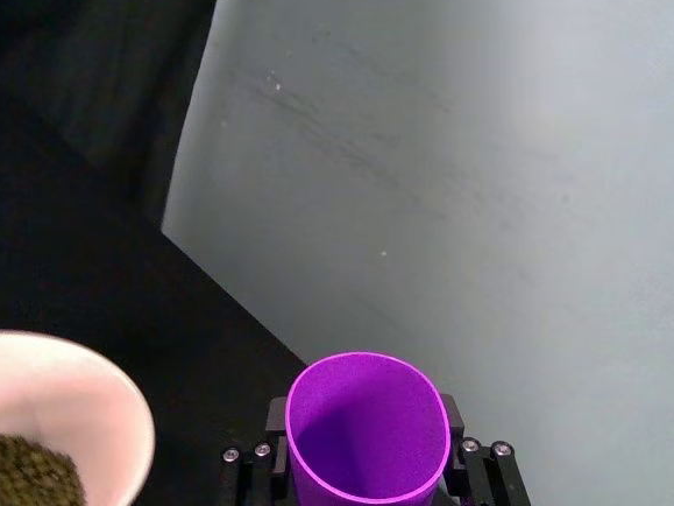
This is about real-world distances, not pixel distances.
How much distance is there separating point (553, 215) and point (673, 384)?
0.805 feet

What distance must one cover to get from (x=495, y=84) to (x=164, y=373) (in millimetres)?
539

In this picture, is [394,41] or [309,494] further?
[394,41]

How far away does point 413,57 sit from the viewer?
2.192ft

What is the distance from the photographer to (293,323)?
844 mm

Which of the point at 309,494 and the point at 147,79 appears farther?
the point at 147,79

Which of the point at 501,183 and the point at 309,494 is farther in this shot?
the point at 501,183

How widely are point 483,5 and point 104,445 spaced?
657 mm

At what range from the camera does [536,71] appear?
59.0 centimetres

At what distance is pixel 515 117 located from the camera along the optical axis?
1.998 feet

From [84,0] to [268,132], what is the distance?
355 mm

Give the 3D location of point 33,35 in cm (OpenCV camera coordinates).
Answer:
(-48.4, -34.6, 71.0)

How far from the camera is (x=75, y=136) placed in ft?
2.63

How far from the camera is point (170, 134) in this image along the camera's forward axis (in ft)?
2.63

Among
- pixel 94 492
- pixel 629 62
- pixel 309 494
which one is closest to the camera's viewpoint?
pixel 309 494

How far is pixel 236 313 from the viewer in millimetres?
484

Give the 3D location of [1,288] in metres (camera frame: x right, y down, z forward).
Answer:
(-0.284, 0.030, 0.381)

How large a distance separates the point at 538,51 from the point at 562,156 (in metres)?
0.14

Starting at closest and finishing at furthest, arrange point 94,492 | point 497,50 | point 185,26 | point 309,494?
point 309,494
point 94,492
point 497,50
point 185,26

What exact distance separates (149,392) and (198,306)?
12.1 centimetres

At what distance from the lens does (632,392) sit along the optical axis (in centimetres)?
58.0

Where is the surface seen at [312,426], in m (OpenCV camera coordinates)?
(-0.009, 0.062, 0.164)

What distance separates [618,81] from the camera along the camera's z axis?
545mm
